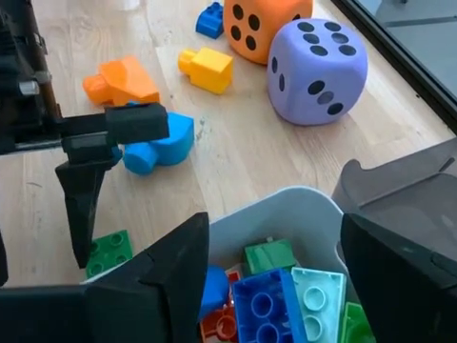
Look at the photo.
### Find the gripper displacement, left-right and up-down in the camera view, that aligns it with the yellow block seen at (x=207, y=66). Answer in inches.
left 2.1 inches, then up 1.9 inches

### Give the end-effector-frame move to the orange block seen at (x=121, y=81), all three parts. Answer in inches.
left 5.1 inches, then up 1.4 inches, then forward 8.1 inches

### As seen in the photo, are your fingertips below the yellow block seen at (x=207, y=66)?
yes

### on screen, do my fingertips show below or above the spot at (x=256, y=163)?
below

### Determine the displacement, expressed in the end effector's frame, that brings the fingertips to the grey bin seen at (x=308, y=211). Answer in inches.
right 1.1 inches, then down 1.5 inches, then forward 3.2 inches

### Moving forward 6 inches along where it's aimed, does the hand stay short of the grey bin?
no

